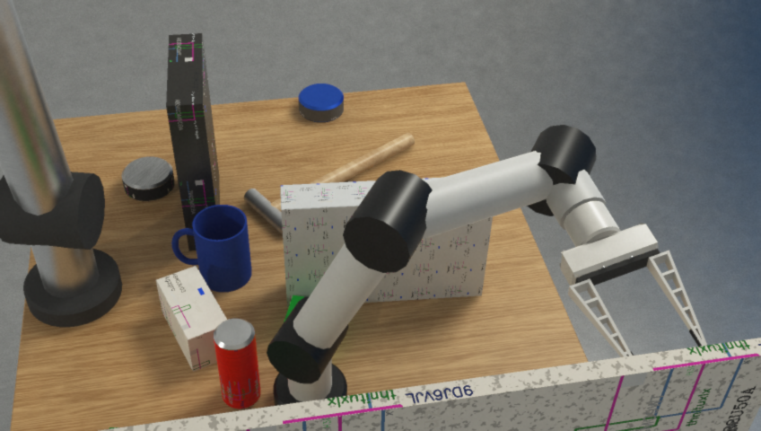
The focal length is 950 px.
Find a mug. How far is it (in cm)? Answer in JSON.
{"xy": [219, 256], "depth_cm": 140.0}
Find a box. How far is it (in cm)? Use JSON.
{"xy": [191, 314], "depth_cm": 132.5}
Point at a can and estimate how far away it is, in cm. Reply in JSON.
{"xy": [237, 363], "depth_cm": 122.4}
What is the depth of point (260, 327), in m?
1.40
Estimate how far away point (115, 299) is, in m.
1.42
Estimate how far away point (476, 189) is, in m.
1.04
